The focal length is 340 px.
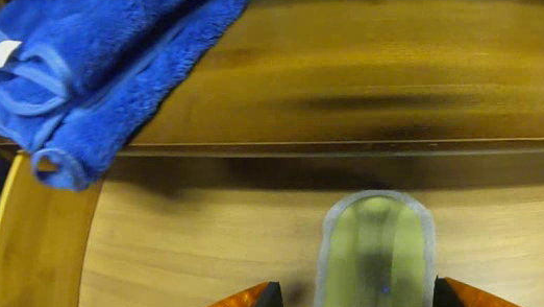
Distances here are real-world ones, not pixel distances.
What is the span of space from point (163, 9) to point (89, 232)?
244 mm

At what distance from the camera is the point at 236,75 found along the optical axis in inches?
6.82

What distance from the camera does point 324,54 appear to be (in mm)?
165

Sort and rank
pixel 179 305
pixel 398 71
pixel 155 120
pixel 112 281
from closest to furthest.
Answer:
pixel 398 71 < pixel 155 120 < pixel 179 305 < pixel 112 281

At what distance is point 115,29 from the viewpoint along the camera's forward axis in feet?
0.45

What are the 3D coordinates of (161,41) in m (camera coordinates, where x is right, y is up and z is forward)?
(-0.063, 0.067, 0.169)

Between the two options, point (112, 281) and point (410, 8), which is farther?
point (112, 281)

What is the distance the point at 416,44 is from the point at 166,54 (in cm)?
13.0

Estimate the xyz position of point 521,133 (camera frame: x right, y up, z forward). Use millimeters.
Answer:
(99, 9, 111)

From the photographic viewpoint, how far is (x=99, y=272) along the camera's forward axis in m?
0.26

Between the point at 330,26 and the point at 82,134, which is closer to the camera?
the point at 82,134

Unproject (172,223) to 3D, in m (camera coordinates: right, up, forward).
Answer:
(-0.083, -0.064, 0.264)

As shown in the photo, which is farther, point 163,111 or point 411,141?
point 163,111

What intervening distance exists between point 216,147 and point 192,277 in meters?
0.14

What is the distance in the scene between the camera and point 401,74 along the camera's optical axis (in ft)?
0.47

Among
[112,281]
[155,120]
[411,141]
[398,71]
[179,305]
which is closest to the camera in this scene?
[411,141]

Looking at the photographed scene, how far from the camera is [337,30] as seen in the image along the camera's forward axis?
0.572ft

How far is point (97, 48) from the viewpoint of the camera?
0.434 feet

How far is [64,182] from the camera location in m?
0.14

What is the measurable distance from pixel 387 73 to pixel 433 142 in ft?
0.15

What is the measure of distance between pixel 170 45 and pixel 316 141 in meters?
0.10

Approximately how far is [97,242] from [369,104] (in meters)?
0.28

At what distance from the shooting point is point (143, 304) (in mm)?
235
